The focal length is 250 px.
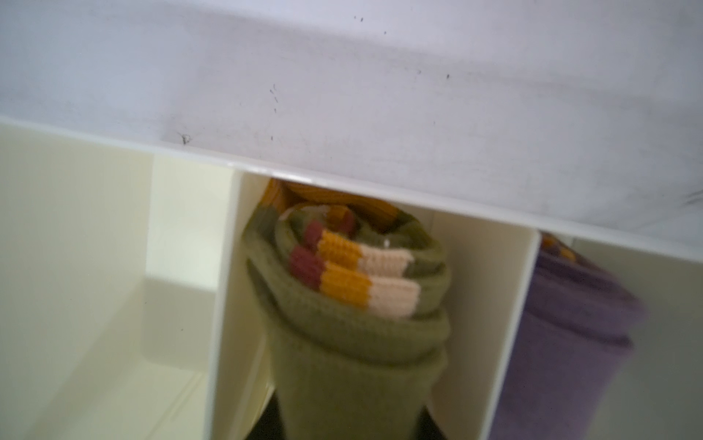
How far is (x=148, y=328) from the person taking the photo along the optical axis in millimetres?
135

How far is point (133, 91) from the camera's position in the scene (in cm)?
12.1

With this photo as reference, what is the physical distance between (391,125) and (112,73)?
0.456ft

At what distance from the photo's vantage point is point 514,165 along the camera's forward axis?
0.123m

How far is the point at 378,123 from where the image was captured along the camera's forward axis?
0.121 meters

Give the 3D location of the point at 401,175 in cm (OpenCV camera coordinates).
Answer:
(3.0, -1.6, 12.4)

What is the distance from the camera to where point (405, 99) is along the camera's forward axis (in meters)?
0.120

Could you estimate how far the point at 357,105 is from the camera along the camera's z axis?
12.0cm

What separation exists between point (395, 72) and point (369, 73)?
12 mm

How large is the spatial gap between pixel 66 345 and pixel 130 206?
0.194 ft

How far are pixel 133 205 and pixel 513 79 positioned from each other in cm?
19.2

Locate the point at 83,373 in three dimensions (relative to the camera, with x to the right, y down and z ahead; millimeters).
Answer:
(-119, 71, 113)

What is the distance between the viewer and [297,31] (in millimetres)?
116

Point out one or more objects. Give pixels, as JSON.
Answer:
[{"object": "socks", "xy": [354, 316]}, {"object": "purple sock roll", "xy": [570, 323]}]

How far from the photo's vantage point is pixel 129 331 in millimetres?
134
